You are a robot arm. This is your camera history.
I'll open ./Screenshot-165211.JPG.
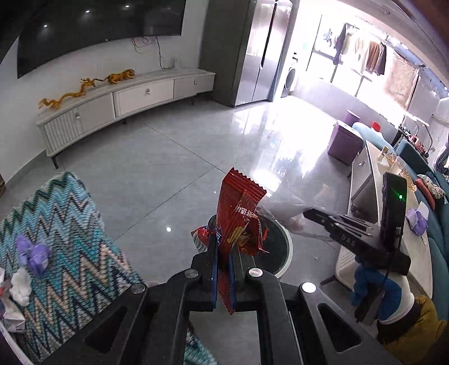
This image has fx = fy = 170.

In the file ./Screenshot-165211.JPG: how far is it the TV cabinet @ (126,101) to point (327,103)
approx. 3.624 metres

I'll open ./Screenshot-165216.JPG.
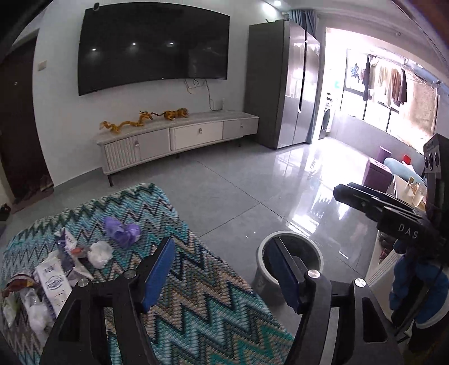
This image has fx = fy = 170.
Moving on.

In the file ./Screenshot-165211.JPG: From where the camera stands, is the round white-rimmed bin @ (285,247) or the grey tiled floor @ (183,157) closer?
the round white-rimmed bin

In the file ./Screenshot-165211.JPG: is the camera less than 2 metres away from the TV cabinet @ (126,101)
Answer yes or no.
yes

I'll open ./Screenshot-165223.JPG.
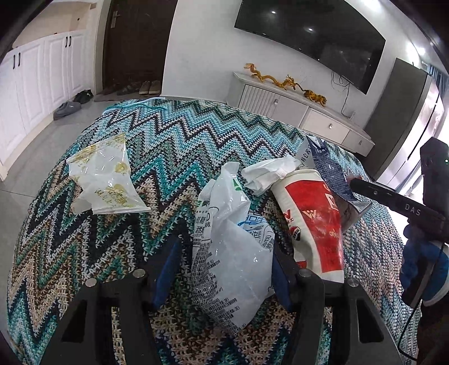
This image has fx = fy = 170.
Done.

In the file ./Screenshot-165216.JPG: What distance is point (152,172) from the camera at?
approx. 1.452 metres

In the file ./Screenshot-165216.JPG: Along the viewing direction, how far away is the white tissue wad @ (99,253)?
approx. 0.243 metres

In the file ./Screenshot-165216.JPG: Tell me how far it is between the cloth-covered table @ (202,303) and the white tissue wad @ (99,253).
approx. 0.201 metres

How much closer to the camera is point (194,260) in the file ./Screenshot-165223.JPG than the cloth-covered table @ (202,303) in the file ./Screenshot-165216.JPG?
0.115 metres

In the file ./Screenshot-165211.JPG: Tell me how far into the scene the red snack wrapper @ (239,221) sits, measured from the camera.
approx. 0.100 metres

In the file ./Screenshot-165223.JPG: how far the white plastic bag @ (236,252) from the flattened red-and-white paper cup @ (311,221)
approx. 0.071 metres

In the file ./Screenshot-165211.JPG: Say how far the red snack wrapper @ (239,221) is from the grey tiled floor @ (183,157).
approx. 1.039 metres

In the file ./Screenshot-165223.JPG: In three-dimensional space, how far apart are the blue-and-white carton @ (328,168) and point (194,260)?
approx. 0.178 metres

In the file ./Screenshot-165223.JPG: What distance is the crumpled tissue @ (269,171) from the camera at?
approx. 0.154 metres

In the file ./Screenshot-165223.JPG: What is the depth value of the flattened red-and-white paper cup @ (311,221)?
approx. 0.123 metres

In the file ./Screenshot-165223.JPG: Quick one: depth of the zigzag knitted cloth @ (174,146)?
approx. 0.200 metres

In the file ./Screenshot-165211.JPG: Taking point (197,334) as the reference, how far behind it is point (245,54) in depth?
approx. 0.832 metres

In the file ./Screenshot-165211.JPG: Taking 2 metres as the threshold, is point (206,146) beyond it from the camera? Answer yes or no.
no

